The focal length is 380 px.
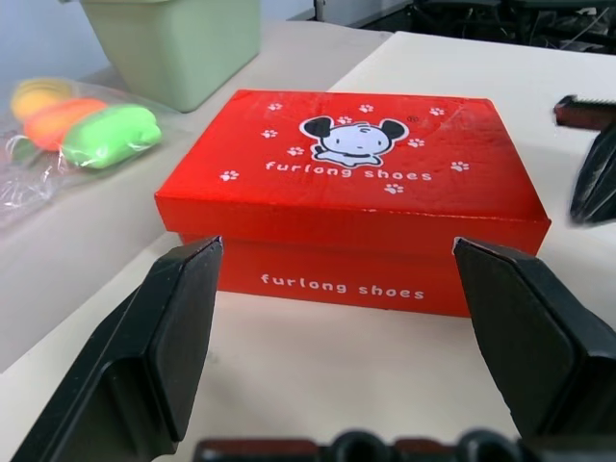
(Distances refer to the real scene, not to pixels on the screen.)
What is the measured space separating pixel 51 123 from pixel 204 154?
0.256 meters

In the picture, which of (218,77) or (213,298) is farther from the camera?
(218,77)

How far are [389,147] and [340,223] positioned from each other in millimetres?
64

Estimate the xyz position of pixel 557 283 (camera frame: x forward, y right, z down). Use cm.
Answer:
(7.1, 4.7, 1.0)

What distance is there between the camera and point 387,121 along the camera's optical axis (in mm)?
239

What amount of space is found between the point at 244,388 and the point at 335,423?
0.050 meters

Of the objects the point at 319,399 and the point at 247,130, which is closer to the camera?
the point at 319,399

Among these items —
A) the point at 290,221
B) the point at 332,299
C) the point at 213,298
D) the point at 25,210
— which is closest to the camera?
the point at 213,298

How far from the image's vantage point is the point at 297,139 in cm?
22.9

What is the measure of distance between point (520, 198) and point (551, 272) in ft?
0.387

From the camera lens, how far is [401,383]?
0.631 feet

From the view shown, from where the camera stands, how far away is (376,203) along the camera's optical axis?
0.586 feet

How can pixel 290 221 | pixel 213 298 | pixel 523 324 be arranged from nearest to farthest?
1. pixel 523 324
2. pixel 213 298
3. pixel 290 221

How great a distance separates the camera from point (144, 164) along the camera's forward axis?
0.368m

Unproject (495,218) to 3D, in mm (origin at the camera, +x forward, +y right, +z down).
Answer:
(167, 83, -6)

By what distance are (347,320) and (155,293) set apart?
0.550ft

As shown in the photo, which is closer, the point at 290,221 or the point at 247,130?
the point at 290,221

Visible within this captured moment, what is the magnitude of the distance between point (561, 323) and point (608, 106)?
18.4 cm

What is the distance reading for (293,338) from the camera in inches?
8.58

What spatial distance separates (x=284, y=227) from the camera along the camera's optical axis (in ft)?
0.625

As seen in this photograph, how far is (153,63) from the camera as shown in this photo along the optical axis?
397mm

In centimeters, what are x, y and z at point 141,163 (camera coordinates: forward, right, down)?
(36.9, -16.2, -6.8)

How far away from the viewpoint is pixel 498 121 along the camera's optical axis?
23.5cm
